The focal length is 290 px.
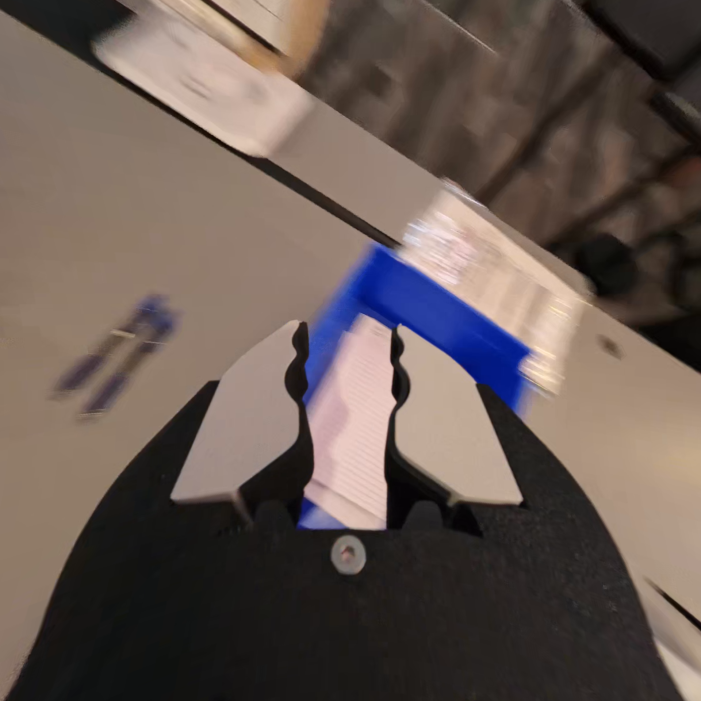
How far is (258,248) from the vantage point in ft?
1.239

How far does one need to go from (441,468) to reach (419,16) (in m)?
2.794

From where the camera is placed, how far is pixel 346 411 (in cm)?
34.8

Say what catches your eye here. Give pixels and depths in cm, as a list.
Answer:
- white box [197, 83]: 40.5 cm
- white lined notepad [352, 417]: 34.8 cm
- blue bin [436, 303]: 33.0 cm
- shiny packet [474, 258]: 46.7 cm

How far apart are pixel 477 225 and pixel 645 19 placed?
0.536 meters

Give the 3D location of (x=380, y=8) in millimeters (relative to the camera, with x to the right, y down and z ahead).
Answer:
(182, -2041, 1758)

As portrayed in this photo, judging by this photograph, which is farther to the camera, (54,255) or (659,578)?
(659,578)

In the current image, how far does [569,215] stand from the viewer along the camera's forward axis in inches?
66.75

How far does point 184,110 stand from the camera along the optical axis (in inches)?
15.46

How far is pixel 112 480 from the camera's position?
0.280 m

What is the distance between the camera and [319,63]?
150.3 cm

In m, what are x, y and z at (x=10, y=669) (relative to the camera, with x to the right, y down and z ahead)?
(-0.268, 0.251, 0.232)

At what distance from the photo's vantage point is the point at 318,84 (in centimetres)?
146.2

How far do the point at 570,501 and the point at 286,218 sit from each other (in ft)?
1.379

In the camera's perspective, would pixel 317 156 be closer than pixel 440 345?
No

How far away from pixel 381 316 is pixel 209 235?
24.0cm

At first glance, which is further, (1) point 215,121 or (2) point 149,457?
(1) point 215,121

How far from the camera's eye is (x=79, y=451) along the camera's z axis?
278 millimetres
